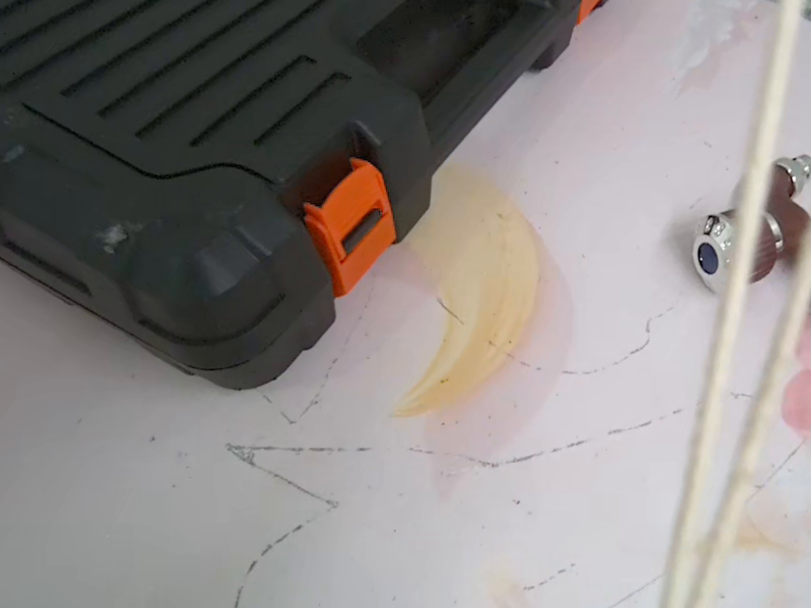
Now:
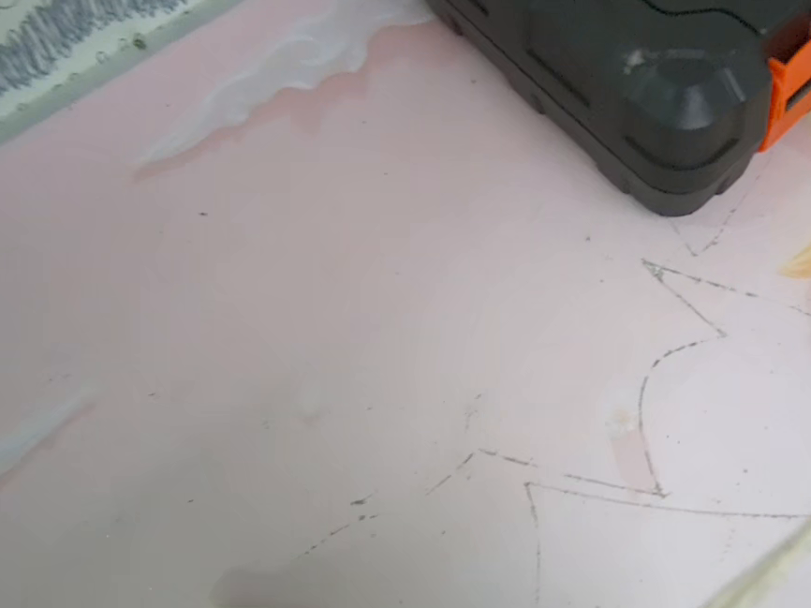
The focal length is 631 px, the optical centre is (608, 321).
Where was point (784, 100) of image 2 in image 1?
[337, 242]
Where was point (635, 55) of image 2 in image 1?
[114, 231]
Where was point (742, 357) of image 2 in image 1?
[358, 524]
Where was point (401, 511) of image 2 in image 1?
out of view
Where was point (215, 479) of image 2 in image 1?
out of view
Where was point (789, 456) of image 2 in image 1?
out of view
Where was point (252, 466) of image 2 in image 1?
out of view
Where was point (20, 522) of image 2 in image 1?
out of view
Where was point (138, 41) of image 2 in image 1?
out of view
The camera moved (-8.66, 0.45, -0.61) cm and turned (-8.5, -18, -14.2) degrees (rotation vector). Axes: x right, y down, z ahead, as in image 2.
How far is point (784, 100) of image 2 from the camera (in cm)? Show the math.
In image 1: (337, 242)
Lens distortion: small, but non-square pixels can throw off triangulation
Estimated depth ≈ 26.6 cm
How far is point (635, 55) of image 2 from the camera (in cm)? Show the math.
In image 1: (114, 231)
Lens distortion: small, but non-square pixels can throw off triangulation
Estimated depth ≈ 24.0 cm
